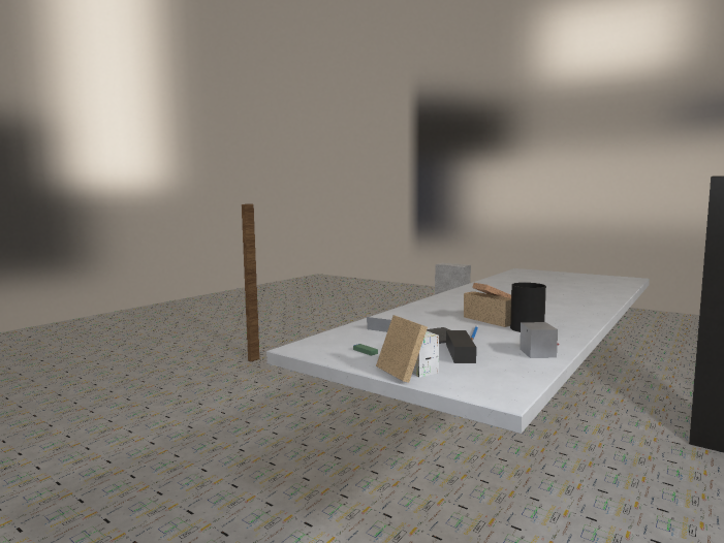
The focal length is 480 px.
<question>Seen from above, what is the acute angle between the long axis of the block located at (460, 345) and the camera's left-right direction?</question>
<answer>87°.</answer>
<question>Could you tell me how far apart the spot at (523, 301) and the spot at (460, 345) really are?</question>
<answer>0.281 m.</answer>
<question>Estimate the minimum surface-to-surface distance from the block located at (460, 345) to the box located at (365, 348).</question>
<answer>0.150 m.</answer>
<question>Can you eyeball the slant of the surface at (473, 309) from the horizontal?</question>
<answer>90°.</answer>
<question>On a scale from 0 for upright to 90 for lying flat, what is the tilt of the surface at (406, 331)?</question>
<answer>23°.</answer>
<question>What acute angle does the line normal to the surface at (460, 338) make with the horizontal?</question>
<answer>90°.</answer>
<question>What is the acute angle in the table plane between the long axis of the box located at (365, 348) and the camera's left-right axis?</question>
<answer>49°.</answer>
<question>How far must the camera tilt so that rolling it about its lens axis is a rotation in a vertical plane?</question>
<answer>8°.</answer>
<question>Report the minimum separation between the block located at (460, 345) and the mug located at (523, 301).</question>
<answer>0.179 m.</answer>
